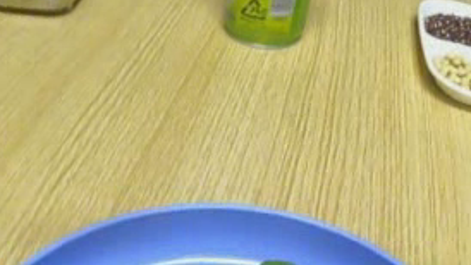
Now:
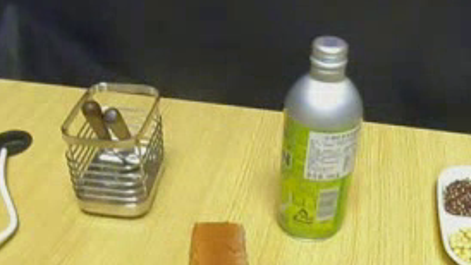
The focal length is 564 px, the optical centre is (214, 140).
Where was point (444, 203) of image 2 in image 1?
[426, 30]
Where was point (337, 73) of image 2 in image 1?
out of view
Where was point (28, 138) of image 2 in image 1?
out of view
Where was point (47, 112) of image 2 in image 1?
out of view
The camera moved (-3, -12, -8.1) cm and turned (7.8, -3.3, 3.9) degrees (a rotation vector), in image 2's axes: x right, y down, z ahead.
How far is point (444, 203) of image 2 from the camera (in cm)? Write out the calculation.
Match in image 1: (426, 30)
Lens distortion: too large to triangulate
Depth by eye ≈ 49.5 cm
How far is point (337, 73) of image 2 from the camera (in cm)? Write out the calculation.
Match in image 1: out of view, so can't triangulate
Depth by eye ≈ 40.4 cm
